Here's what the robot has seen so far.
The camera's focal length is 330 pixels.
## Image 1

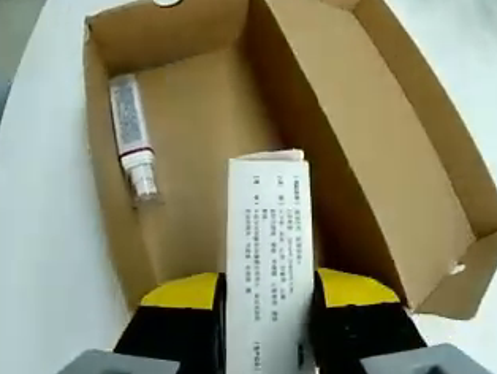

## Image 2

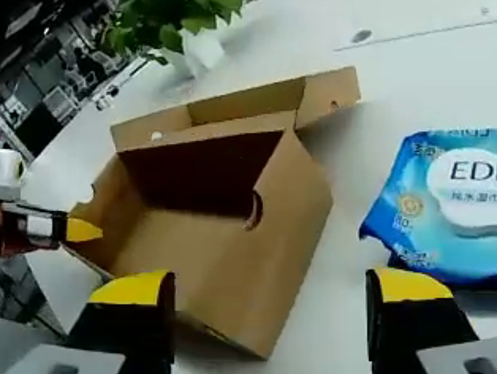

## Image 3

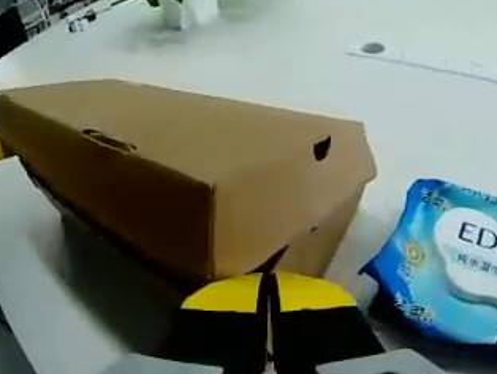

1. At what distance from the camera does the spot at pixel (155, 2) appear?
~75.9 centimeters.
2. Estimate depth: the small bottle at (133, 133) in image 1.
~26.4 centimeters.
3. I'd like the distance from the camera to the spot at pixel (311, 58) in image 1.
~23.6 centimeters.
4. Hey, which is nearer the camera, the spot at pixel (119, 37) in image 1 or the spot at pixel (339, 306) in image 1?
The spot at pixel (339, 306) in image 1.
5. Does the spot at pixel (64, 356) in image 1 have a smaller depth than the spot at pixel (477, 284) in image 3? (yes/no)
No.
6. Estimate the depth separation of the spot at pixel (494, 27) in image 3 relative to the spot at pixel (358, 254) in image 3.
~19.8 centimeters.
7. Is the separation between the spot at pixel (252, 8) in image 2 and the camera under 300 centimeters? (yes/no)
Yes.
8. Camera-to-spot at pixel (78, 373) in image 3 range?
~22.1 centimeters.
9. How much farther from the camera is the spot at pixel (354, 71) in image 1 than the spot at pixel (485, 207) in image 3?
6.0 centimeters.
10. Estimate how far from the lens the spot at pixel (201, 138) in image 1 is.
~29.7 centimeters.
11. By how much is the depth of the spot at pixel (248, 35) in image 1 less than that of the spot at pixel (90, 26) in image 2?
493.4 centimeters.
